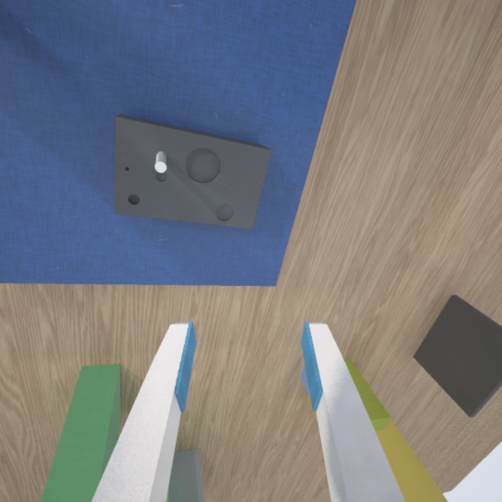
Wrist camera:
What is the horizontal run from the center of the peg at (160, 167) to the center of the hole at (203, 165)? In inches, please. 1.7 in
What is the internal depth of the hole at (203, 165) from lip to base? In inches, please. 0.2 in
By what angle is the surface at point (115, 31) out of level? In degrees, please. 0 deg
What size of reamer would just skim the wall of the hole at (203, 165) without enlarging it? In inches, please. 1.5 in
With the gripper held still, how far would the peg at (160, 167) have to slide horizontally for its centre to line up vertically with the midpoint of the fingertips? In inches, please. 1.6 in
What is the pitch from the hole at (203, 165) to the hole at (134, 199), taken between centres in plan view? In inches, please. 3.3 in
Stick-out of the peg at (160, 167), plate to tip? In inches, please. 2.0 in
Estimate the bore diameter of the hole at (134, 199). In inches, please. 0.5 in
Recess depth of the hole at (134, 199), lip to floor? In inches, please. 0.3 in
